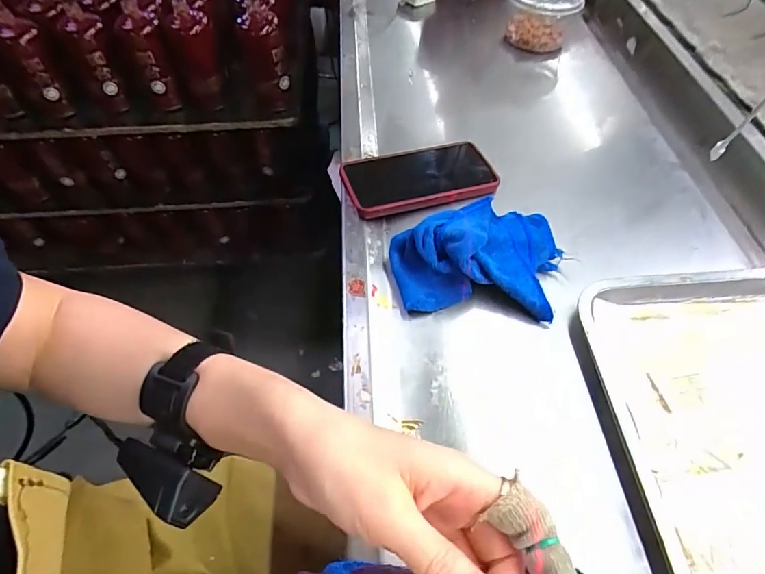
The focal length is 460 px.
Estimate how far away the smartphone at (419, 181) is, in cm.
51.5
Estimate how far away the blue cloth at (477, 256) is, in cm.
43.1
